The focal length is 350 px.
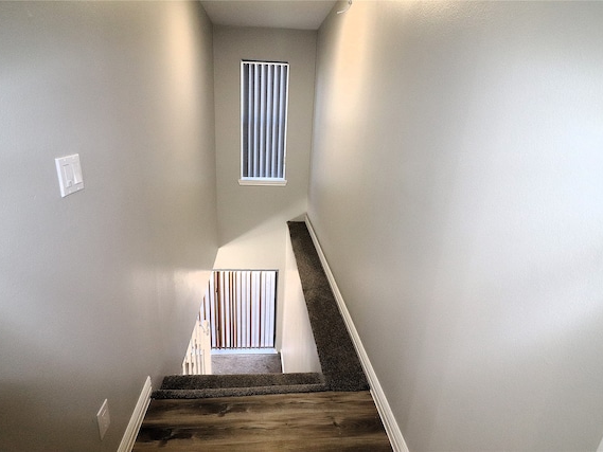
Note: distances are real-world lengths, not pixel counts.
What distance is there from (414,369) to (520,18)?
1.19 meters

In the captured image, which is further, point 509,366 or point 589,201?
point 509,366

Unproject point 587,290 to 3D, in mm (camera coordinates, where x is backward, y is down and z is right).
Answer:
(-655, 119, 524)

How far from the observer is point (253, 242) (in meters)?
5.01

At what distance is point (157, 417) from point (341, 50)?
279cm

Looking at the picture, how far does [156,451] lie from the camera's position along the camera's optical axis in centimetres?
153

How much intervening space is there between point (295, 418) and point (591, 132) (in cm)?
169

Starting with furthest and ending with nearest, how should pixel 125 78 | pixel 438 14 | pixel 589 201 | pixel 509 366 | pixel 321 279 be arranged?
pixel 321 279, pixel 125 78, pixel 438 14, pixel 509 366, pixel 589 201

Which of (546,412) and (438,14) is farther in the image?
(438,14)

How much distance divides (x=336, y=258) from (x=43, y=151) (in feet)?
7.57

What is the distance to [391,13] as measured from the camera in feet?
5.43

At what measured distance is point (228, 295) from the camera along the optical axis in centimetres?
629

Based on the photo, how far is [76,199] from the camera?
41.0 inches

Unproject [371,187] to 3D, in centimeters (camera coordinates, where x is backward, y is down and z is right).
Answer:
(-196, -21, 39)

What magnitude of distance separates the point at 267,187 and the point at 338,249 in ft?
6.98

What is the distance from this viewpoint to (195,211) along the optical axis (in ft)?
10.3

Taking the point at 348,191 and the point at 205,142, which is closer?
the point at 348,191

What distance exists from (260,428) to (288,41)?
4.03 meters

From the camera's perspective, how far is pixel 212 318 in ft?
20.6

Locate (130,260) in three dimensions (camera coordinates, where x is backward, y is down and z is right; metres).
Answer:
(-1.49, 0.15, -0.75)

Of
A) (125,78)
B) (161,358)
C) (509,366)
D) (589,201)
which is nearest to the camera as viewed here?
(589,201)

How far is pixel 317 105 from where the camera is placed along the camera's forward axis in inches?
158

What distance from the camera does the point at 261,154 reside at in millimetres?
4637
